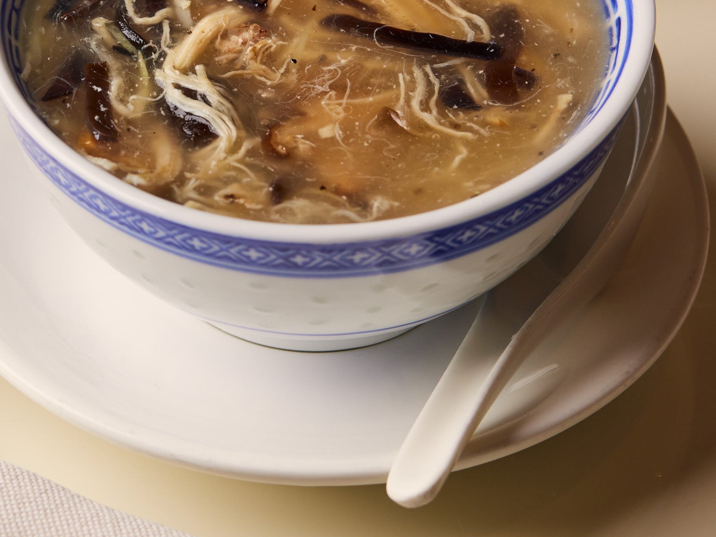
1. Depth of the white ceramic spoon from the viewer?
19.1 in
